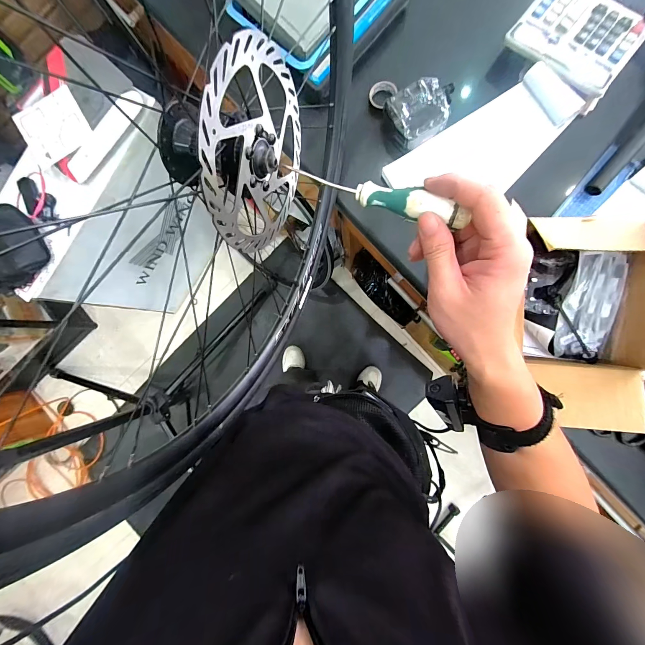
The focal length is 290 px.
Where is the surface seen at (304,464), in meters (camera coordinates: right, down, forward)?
(-0.018, 0.141, 0.293)

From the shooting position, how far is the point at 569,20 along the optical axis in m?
0.500

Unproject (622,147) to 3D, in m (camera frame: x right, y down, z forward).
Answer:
(0.514, -0.301, 0.504)

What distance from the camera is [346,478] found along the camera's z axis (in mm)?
288

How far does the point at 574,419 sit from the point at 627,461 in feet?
0.620

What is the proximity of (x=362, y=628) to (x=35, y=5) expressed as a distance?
172.2 centimetres

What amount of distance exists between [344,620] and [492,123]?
2.365ft

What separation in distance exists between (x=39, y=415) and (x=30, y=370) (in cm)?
23.7

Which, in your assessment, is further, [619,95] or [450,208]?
[619,95]

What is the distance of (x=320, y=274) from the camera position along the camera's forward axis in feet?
3.871

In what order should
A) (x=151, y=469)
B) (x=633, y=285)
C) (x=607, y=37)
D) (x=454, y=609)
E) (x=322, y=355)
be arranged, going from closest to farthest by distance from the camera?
(x=454, y=609) → (x=151, y=469) → (x=633, y=285) → (x=607, y=37) → (x=322, y=355)

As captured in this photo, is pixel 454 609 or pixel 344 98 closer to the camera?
pixel 454 609

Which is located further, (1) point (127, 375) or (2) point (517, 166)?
(1) point (127, 375)

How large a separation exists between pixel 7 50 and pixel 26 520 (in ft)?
4.927

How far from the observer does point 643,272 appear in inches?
16.81

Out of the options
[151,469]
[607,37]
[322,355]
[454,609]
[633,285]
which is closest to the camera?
[454,609]

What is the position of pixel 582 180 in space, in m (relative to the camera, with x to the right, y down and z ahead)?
(0.458, -0.250, 0.517)

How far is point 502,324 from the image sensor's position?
210 mm

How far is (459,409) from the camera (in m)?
0.313

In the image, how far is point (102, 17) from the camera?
3.631 feet

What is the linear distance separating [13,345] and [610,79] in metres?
2.236

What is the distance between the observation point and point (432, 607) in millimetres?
185

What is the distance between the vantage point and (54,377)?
1.605m
